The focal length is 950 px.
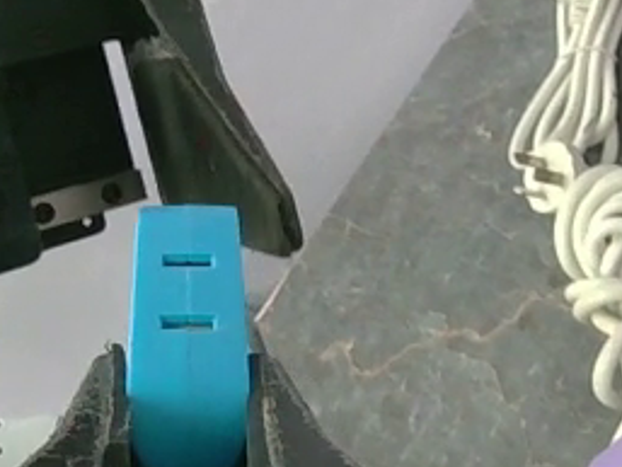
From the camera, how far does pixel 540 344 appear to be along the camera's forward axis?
477 mm

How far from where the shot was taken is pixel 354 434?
1.888 ft

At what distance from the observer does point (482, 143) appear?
0.613 meters

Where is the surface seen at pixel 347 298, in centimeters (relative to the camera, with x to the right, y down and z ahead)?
(2.4, 4.5, 66.2)

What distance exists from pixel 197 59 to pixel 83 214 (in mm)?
66

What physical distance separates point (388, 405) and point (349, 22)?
1.153 feet

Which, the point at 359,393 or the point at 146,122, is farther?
the point at 359,393

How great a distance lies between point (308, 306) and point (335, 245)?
5.1 cm

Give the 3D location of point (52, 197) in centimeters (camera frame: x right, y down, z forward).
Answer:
(-7.0, -1.0, 24.9)

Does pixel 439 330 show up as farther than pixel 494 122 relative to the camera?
No

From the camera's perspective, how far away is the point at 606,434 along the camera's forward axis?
16.33 inches

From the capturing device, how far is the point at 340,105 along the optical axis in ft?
2.634

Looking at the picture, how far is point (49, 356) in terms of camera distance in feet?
2.704

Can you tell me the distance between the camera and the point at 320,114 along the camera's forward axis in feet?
2.633

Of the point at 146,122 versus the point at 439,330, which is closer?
the point at 146,122

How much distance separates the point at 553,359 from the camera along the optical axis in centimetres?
46.5

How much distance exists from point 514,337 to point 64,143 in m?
0.305

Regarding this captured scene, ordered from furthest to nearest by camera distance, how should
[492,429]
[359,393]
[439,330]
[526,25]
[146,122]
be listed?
[526,25], [359,393], [439,330], [492,429], [146,122]

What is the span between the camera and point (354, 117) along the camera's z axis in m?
0.810

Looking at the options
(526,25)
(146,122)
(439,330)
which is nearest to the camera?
(146,122)

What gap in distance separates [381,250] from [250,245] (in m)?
0.454

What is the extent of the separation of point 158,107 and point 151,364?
0.115 metres

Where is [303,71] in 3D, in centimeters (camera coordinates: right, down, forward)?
(-0.7, -13.3, 78.5)
